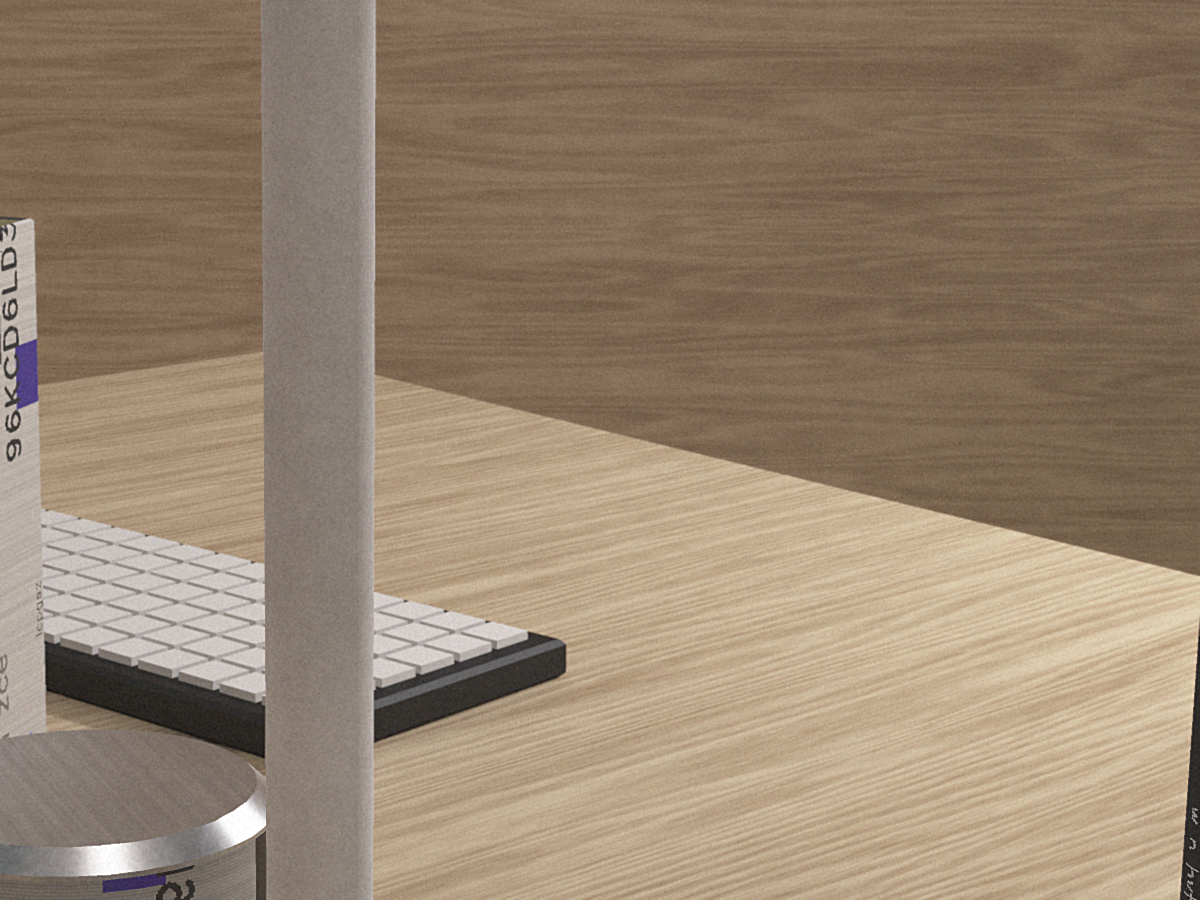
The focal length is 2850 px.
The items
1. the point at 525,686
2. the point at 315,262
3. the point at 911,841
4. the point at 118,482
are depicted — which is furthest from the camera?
the point at 118,482

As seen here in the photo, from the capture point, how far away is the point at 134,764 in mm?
553

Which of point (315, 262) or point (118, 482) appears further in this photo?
point (118, 482)

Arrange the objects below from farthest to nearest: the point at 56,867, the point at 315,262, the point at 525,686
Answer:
the point at 525,686 > the point at 56,867 > the point at 315,262

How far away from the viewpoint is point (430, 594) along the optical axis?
3.528 ft

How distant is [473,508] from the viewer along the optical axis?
1.206 meters

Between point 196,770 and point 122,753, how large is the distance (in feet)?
0.060

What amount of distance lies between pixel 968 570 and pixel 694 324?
7.752 ft

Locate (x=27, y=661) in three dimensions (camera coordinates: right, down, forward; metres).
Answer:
(-0.157, 0.058, 0.783)

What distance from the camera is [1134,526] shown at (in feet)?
11.848

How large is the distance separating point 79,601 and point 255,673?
0.106 m

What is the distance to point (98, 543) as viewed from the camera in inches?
42.21

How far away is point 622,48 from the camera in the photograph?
3392 mm

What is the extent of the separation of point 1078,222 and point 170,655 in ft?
8.858

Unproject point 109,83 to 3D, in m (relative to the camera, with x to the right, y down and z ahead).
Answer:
(-0.572, -0.427, 3.324)

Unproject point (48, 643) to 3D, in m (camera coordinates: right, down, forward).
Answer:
(-0.185, 0.065, 0.956)

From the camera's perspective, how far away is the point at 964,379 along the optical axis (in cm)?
353.9

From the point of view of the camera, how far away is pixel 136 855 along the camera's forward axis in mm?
511

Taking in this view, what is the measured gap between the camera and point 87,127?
3.332 m

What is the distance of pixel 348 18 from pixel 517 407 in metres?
3.109

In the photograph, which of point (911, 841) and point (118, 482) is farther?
point (118, 482)

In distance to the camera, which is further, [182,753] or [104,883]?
[182,753]

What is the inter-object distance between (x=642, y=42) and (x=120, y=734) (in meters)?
2.878
